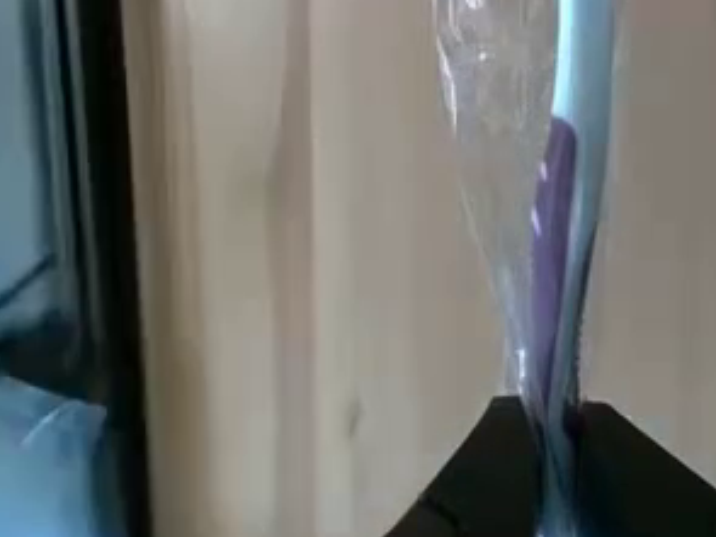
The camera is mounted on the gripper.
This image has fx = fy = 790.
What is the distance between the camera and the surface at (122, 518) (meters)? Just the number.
0.367

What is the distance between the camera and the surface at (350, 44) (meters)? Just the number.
0.275

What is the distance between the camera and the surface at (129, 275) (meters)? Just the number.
0.358

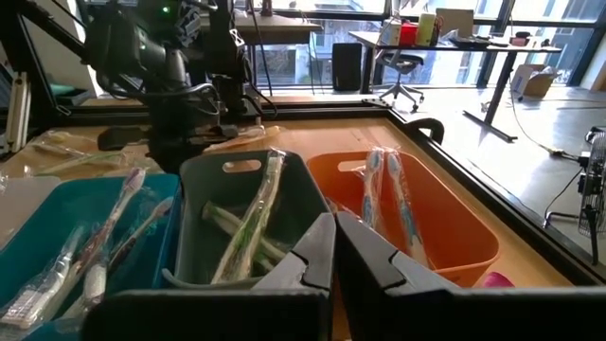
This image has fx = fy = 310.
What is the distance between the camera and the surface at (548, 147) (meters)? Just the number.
2.690

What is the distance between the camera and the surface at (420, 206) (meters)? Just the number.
0.374

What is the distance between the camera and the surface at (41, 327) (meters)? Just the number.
0.199

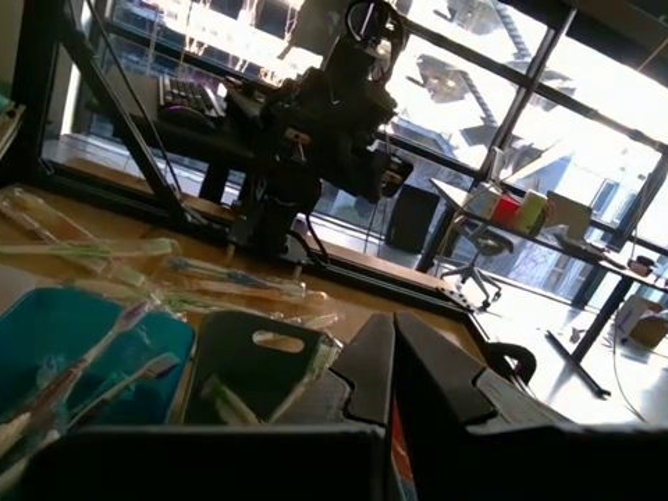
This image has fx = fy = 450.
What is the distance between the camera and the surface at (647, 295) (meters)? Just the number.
3.999

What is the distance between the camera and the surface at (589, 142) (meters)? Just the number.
3.646

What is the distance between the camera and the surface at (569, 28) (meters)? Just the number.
3.327

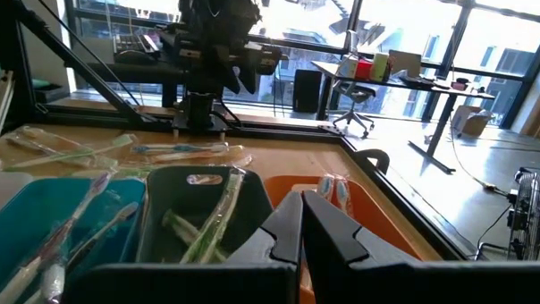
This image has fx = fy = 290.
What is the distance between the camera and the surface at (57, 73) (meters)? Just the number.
3.097

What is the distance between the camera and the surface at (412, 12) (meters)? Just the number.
3.507

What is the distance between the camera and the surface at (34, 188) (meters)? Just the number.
0.339

